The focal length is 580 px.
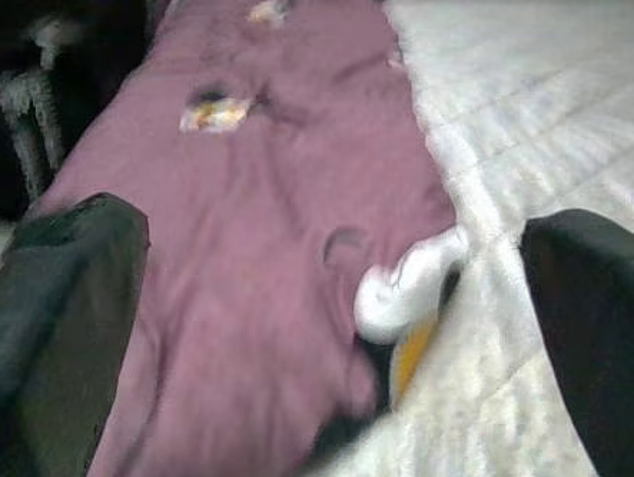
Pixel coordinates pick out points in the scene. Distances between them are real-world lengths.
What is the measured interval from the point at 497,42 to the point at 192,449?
0.969 metres

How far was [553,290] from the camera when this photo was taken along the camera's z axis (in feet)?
0.311

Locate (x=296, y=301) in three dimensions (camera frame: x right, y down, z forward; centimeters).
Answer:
(-1.3, 3.9, 37.1)

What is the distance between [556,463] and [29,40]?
110.8 cm

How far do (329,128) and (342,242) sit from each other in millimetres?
221

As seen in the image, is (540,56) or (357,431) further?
(540,56)

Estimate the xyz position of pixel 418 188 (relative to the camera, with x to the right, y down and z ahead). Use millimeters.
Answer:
(94, -47, 543)

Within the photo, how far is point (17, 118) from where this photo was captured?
3.692 ft

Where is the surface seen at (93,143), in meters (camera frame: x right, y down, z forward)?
(-0.264, -0.112, 0.671)

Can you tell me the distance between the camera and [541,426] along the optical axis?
36.8 cm

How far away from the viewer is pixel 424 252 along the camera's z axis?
1.300ft

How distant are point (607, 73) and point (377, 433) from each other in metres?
0.770

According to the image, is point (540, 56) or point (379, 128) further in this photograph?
point (540, 56)

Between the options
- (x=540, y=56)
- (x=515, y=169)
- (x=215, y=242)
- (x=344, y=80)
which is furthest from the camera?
(x=540, y=56)

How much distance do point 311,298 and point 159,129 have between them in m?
0.402

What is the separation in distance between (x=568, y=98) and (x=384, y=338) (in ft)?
2.000

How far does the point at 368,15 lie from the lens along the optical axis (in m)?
1.069

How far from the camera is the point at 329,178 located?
57.2 cm

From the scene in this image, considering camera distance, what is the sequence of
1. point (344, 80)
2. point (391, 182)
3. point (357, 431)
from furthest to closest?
point (344, 80)
point (391, 182)
point (357, 431)

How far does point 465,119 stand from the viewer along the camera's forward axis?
0.751m

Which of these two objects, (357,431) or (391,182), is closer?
(357,431)

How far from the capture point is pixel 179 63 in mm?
875

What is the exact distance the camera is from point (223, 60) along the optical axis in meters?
0.886
